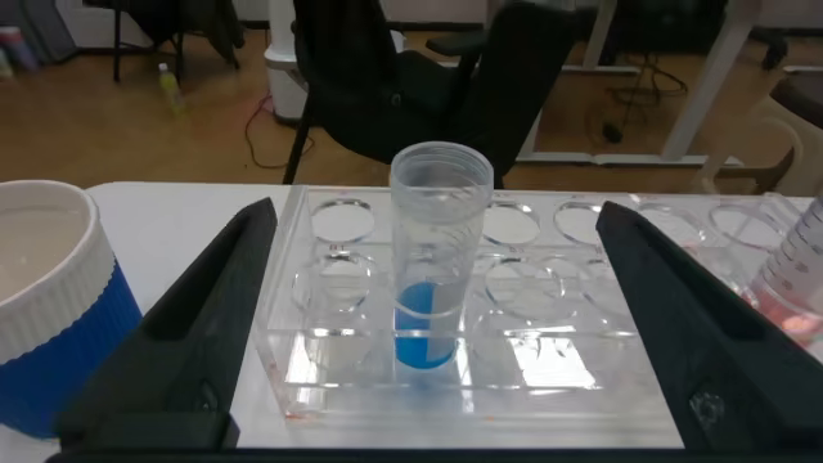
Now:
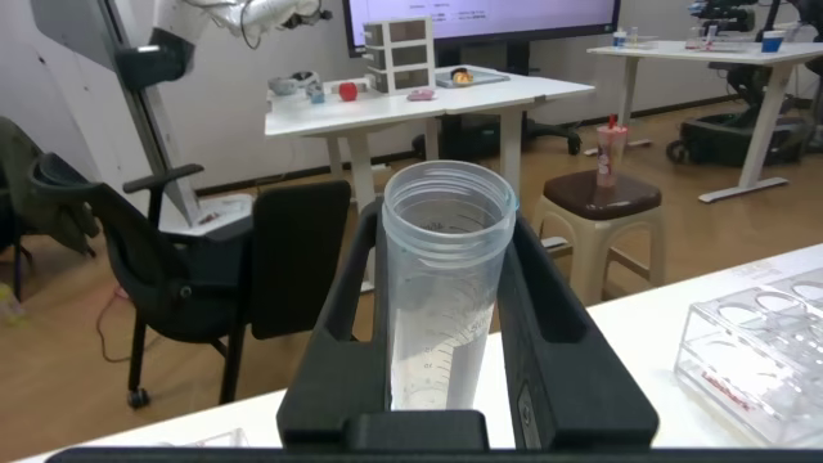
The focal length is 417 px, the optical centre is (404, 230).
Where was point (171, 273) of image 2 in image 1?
[384, 76]
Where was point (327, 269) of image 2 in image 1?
[528, 115]
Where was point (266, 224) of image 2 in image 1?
[500, 40]
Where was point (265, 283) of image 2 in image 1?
[475, 110]
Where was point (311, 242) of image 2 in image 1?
[528, 78]
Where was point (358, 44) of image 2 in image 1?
out of view
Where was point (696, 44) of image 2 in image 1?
out of view
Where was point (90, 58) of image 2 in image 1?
out of view
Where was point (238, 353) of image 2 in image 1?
hidden
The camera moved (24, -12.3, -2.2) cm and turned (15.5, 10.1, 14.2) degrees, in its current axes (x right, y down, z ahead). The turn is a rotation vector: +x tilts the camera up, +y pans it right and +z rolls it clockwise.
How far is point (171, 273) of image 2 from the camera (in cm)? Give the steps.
Same point in image 1: (384, 76)
Lens distortion: small
Corrected for the turn = (384, 76) rotated by (-15.5, -10.1, -14.2) degrees = (290, 210)
Shift in x = 290 - 171 = 119 px
Pixels from centre = 290 - 404 = -114 px
Depth = (focal length * move right - pixels from centre * move ahead) / shift = (417 * 24 - (-114) * (-2.2)) / 119 = (10008 - 250.8) / 119 = 9757.2 / 119 = 82.0 cm
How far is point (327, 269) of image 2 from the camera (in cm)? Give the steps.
Same point in image 1: (528, 115)
Lens distortion: small
Corrected for the turn = (528, 115) rotated by (-15.5, -10.1, -14.2) degrees = (432, 215)
Shift in x = 432 - 327 = 105 px
Pixels from centre = 432 - 404 = 28 px
Depth = (focal length * move right - pixels from centre * move ahead) / shift = (417 * 24 - 28 * (-2.2)) / 105 = (10008 - (-61.6)) / 105 = 10069.6 / 105 = 95.9 cm
